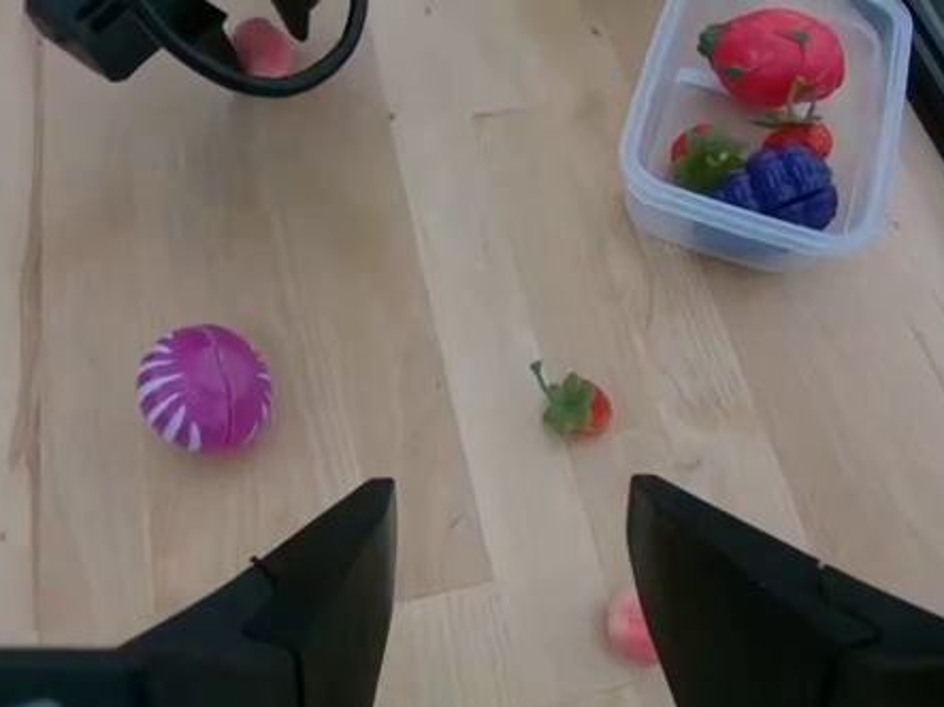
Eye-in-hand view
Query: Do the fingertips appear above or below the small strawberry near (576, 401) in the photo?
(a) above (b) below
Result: (b)
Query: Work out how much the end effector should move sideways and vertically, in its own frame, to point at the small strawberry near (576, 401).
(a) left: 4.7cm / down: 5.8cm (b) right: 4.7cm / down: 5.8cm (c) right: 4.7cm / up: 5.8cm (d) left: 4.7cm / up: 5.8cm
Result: (b)
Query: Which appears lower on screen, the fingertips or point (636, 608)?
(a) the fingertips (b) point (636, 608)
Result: (b)
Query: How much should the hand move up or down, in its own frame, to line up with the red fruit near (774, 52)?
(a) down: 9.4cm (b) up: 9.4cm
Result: (b)
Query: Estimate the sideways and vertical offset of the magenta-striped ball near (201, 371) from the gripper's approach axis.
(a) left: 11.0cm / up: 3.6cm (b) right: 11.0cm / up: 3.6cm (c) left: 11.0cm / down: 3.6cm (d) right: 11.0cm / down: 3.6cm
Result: (c)
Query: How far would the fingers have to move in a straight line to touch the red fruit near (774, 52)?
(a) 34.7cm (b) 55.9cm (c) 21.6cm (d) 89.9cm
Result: (a)
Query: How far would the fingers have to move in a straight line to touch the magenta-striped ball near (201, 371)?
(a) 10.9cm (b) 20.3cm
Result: (b)
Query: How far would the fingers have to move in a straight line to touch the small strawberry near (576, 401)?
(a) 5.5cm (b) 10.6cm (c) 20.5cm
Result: (c)
